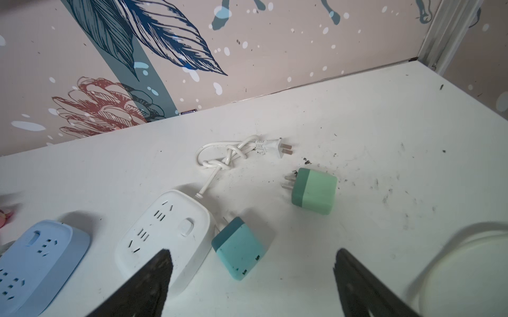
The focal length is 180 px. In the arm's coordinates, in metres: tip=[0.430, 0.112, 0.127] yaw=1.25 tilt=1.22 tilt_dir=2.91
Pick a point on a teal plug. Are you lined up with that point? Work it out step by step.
Teal plug: at (237, 248)
Spot straight below the gripper: (277, 291)
Offset right in the picture ≈ -0.035 m
Offset up in the picture ≈ 0.032 m
Picture right, in the arm's axes = (cos(yaw), sin(yaw)) = (cos(1.25), sin(1.25)) = (0.315, 0.949)
Picture up, in the arm's axes = (-sin(yaw), cos(yaw)) = (-0.949, 0.315)
Move = offset right × picture right + offset up × picture up = -0.035 × (0.315, 0.949) + 0.032 × (-0.949, 0.315) = (-0.041, -0.023) m
Goal = tip + move = (0.430, 0.112) + (-0.041, -0.023) = (0.389, 0.089) m
Distance to move = √((-0.041)² + (-0.023)²) = 0.047 m
Lined up (within 0.02 m)? 0.047 ≥ 0.02, so no
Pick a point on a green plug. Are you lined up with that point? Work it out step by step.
Green plug: at (313, 191)
Spot straight below the gripper: (277, 291)
Offset right in the picture ≈ 0.053 m
Offset up in the picture ≈ 0.083 m
Picture right, in the arm's axes = (cos(yaw), sin(yaw)) = (cos(1.25), sin(1.25)) = (0.315, 0.949)
Picture up, in the arm's axes = (-sin(yaw), cos(yaw)) = (-0.949, 0.315)
Move = offset right × picture right + offset up × picture up = 0.053 × (0.315, 0.949) + 0.083 × (-0.949, 0.315) = (-0.062, 0.076) m
Goal = tip + move = (0.430, 0.112) + (-0.062, 0.076) = (0.368, 0.188) m
Distance to move = √((-0.062)² + 0.076²) = 0.098 m
Lined up (within 0.02 m)? 0.098 ≥ 0.02, so no
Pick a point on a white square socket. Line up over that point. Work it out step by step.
White square socket: at (164, 233)
Spot straight below the gripper: (277, 291)
Offset right in the picture ≈ -0.122 m
Offset up in the picture ≈ 0.051 m
Picture right, in the arm's axes = (cos(yaw), sin(yaw)) = (cos(1.25), sin(1.25)) = (0.315, 0.949)
Picture up, in the arm's axes = (-sin(yaw), cos(yaw)) = (-0.949, 0.315)
Move = offset right × picture right + offset up × picture up = -0.122 × (0.315, 0.949) + 0.051 × (-0.949, 0.315) = (-0.087, -0.100) m
Goal = tip + move = (0.430, 0.112) + (-0.087, -0.100) = (0.343, 0.012) m
Distance to move = √((-0.087)² + (-0.100)²) = 0.133 m
Lined up already (within 0.02 m)? 0.133 ≥ 0.02, so no
